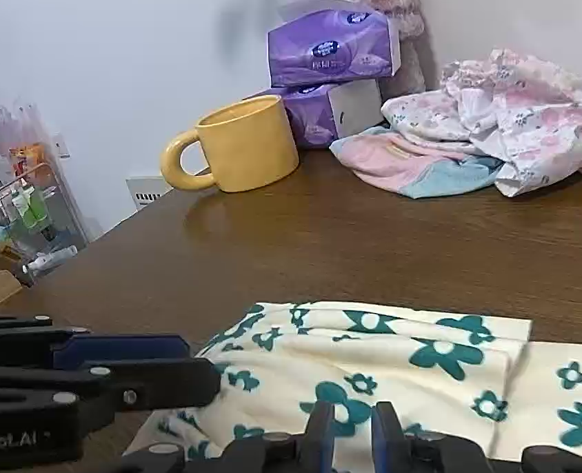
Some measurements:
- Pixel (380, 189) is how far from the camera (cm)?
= 44.2
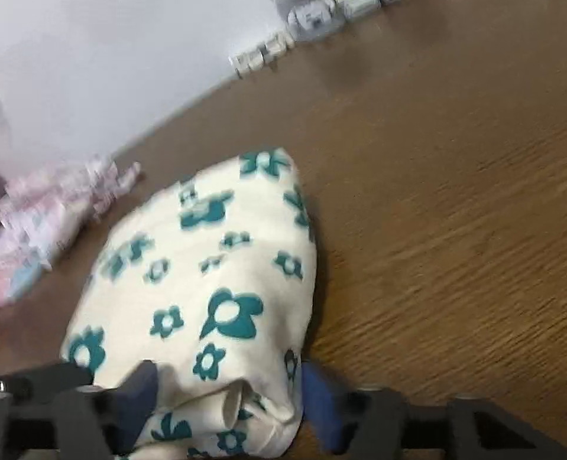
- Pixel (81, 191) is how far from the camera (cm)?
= 49.3
